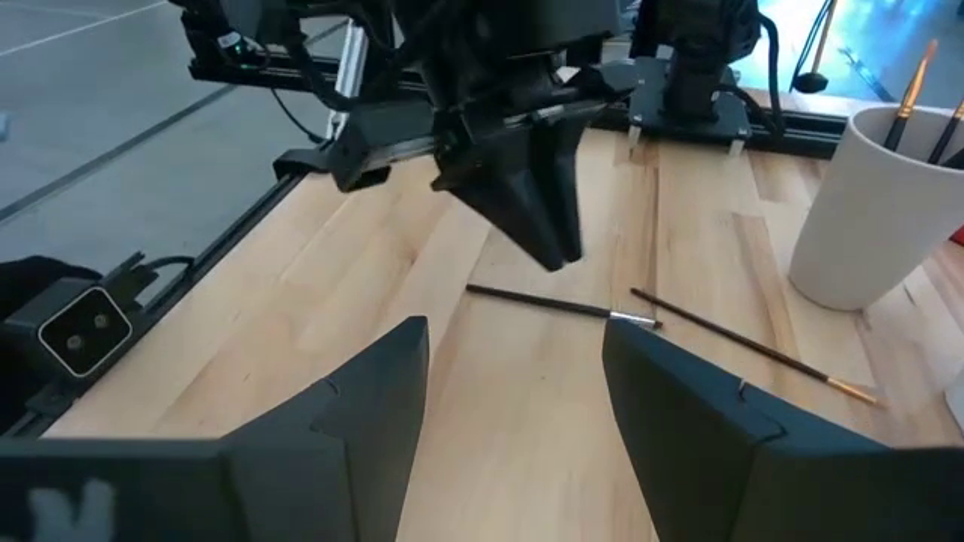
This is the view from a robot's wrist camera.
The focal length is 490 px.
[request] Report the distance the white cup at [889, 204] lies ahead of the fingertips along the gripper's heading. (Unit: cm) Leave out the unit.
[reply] 18.6
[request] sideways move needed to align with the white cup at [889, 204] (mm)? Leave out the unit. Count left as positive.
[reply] -232
